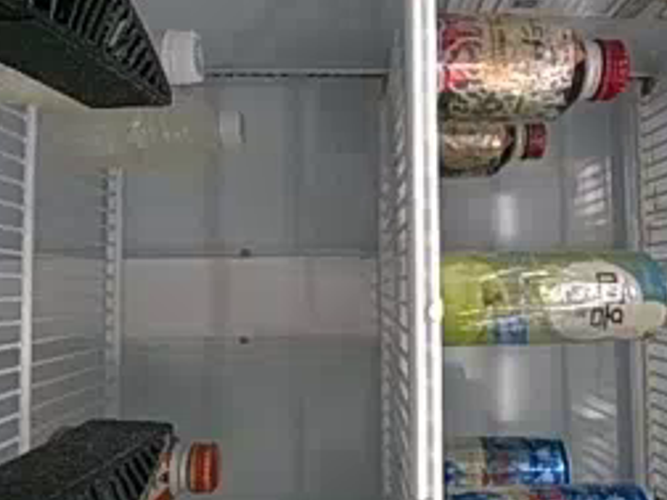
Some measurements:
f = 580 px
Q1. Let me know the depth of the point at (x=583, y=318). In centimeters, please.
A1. Roughly 32.2cm.

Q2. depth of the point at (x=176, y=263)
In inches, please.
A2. I'd say 24.5in.

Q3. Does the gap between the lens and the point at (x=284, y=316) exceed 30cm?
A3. Yes.

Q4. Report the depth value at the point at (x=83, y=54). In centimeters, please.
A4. It's about 14.5cm away.

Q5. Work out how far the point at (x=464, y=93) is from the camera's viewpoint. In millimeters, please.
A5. Its depth is about 333mm.

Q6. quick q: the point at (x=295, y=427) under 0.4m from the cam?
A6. No.

